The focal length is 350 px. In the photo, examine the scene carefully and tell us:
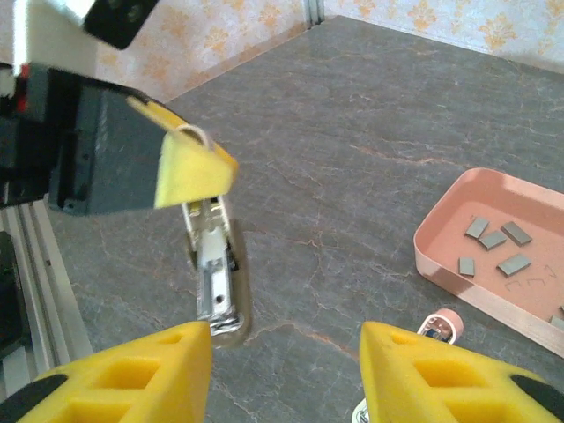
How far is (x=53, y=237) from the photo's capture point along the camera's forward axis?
17.99 inches

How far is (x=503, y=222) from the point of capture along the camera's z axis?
34.9 cm

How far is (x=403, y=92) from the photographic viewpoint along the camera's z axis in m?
0.536

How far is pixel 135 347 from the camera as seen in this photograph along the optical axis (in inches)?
2.92

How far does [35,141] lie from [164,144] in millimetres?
55

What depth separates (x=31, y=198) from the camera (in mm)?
162

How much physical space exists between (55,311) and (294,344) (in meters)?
0.270

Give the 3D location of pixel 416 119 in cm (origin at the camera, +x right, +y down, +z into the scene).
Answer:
(18.6, -12.7, 48.8)

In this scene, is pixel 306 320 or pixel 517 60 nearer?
pixel 306 320

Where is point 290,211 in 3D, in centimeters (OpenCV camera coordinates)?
(0.6, 0.3, 41.4)

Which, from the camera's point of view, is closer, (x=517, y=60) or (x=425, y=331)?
(x=425, y=331)

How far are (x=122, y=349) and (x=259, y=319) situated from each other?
0.268 m

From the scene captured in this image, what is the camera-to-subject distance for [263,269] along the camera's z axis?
0.367m

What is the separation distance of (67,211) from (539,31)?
2.089 feet

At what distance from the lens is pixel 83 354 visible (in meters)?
0.336

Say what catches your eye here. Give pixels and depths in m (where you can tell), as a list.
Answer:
- tray wall [441, 265]
- stapler [210, 274]: 0.179 m

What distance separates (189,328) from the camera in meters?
0.084

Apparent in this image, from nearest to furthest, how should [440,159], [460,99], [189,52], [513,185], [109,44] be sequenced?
[109,44] → [513,185] → [440,159] → [460,99] → [189,52]
